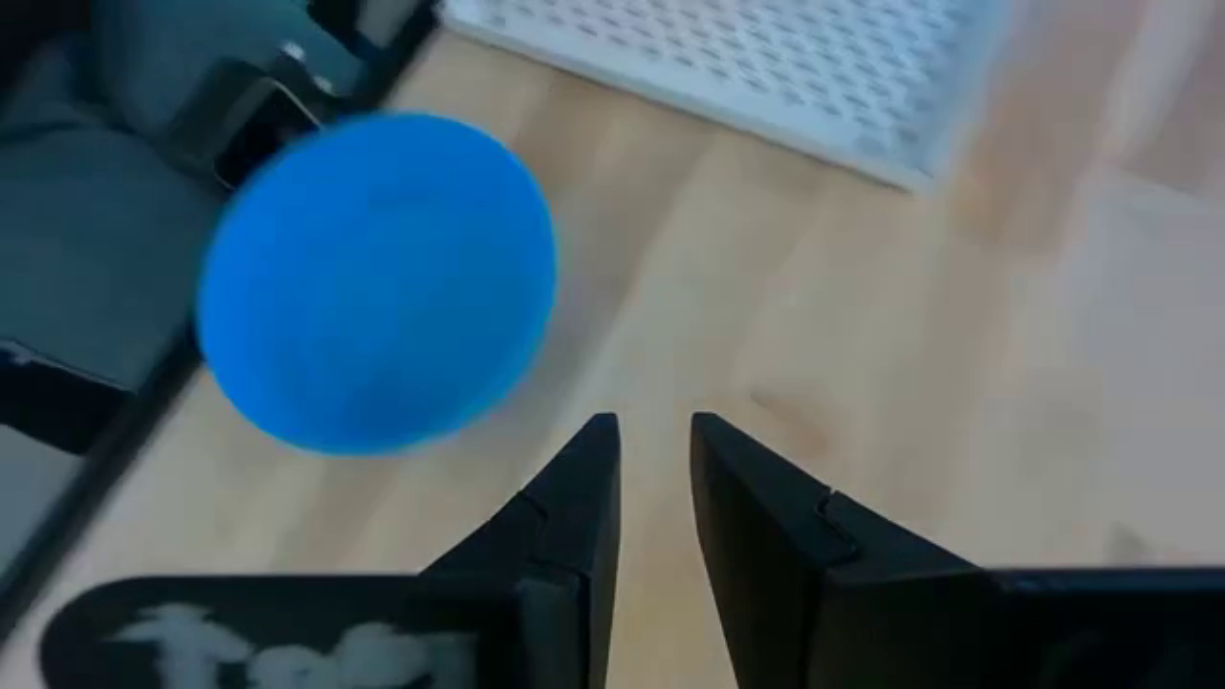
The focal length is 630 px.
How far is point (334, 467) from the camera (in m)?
0.229
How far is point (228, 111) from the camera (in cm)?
21.7
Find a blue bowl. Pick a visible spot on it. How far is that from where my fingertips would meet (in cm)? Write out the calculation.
Where the fingertips would meet: pixel (668, 448), depth ≈ 10.9 cm
Blue bowl: pixel (376, 282), depth ≈ 24.6 cm
Forward = object depth − fingertip depth = 24.6 − 10.9 = 13.7 cm
Right of the fingertips ≈ -10.2 cm
Down from the fingertips ≈ -4.2 cm
Distance = √(forward² + right² + down²) = √(13.7² + (-10.2)² + (-4.2)²) = 17.6 cm
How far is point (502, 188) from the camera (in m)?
0.219
